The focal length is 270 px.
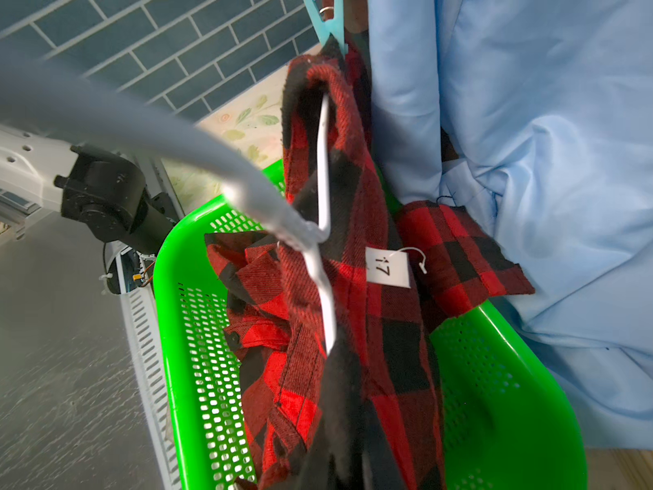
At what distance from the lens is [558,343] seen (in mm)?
223

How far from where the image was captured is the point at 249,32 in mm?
596

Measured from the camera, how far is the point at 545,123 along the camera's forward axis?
0.217 m

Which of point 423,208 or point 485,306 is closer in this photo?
point 485,306

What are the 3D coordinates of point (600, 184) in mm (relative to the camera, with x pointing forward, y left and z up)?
(207, -219, 45)

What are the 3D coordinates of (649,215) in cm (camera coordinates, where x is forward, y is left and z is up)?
(19.3, -24.3, 2.1)

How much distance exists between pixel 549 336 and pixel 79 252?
694 mm

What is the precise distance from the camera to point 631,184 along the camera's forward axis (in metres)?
0.195

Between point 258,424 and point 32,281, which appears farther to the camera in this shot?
point 32,281

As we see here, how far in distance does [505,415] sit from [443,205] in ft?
0.569

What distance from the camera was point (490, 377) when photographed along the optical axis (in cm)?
21.9

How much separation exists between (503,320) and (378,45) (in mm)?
195

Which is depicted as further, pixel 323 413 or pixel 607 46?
pixel 607 46

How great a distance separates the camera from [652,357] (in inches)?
7.93

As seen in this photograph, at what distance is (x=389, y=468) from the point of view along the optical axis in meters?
0.063

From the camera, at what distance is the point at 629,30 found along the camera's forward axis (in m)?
0.162

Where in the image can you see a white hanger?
(322, 170)

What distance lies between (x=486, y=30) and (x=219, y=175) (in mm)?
185
